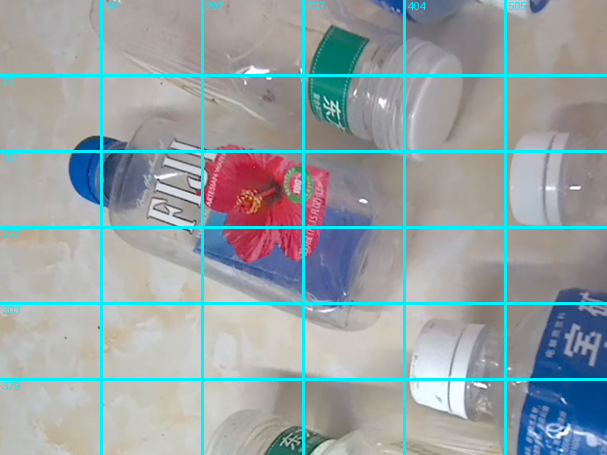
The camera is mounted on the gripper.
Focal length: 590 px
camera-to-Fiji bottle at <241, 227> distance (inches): 9.4
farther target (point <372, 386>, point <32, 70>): point <32, 70>
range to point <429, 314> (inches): 9.6
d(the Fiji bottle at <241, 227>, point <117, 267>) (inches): 4.9
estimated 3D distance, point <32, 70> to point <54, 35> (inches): 1.0
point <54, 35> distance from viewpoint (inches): 15.6
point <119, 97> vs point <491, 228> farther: point <119, 97>
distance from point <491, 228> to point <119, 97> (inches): 8.8
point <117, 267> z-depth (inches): 13.3
